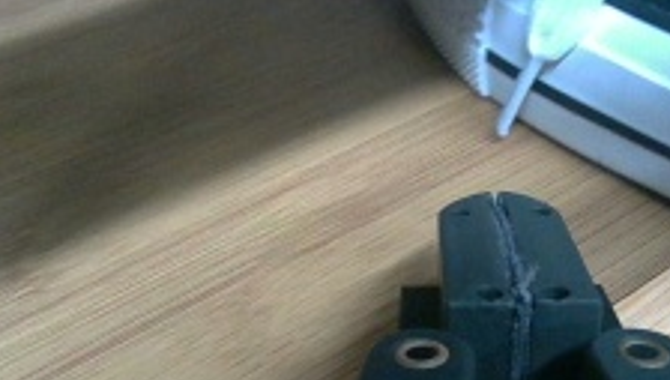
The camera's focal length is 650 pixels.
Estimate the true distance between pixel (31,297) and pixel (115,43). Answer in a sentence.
The vector from pixel (31,297) to pixel (115,43) has a length of 7.7 cm.
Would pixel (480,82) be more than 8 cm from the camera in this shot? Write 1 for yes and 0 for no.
1
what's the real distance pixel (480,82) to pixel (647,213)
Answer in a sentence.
The direct distance between pixel (480,82) and pixel (647,213) works out to 4.8 cm.
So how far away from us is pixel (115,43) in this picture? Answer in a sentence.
From the look of it, pixel (115,43) is 17.8 cm from the camera.
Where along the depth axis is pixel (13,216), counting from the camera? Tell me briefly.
The camera is separated from pixel (13,216) by 14.1 cm.
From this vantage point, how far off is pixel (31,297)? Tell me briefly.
The depth at pixel (31,297) is 12.6 cm.
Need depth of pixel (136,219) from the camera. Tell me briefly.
Looking through the camera, pixel (136,219) is about 13.5 cm away.
